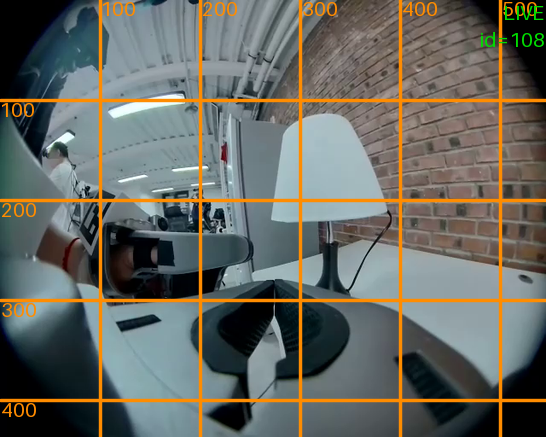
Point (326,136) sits 16 centimeters from the camera.
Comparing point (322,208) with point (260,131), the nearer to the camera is point (322,208).
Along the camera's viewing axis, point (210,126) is 249 centimeters out.
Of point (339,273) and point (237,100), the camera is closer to point (339,273).
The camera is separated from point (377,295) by 23 centimeters.
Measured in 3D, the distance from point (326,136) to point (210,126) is 344 centimeters.
